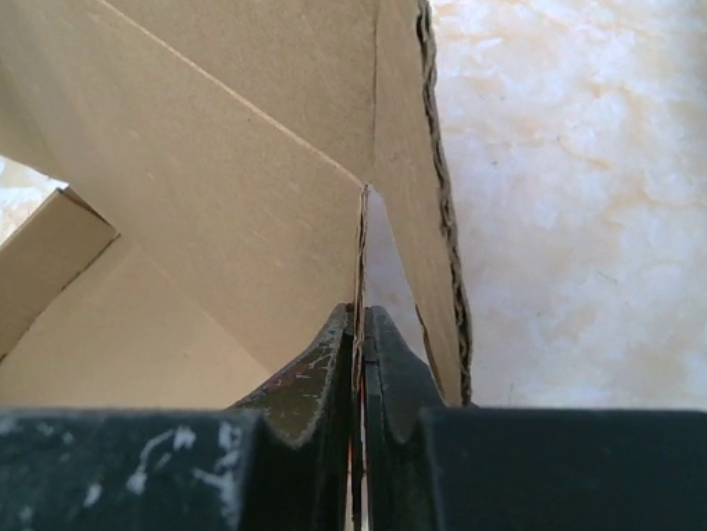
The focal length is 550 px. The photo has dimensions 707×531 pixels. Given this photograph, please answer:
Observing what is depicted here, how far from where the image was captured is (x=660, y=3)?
0.378 m

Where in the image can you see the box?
(203, 121)

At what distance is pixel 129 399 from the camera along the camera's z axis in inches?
14.34

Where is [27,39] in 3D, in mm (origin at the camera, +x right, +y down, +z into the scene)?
(-147, -102, 243)

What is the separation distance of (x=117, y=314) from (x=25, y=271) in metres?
0.065

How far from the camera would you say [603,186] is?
35.0 cm

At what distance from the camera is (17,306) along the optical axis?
14.92 inches

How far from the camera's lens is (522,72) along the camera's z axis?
1.255 feet

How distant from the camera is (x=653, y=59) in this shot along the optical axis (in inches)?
14.48

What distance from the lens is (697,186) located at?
0.339 m

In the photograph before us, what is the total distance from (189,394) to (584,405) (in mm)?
244

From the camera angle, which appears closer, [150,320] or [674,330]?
[674,330]

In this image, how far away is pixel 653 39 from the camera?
372mm

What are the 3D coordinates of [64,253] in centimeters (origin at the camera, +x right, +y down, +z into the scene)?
(-19.9, -0.8, 37.8)

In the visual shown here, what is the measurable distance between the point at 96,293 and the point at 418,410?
0.365 m

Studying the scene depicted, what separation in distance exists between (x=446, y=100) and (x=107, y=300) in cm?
28.0

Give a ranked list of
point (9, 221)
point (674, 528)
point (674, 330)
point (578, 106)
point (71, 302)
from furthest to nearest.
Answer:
point (9, 221) > point (71, 302) > point (578, 106) > point (674, 330) > point (674, 528)

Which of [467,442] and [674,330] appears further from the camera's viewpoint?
[674,330]
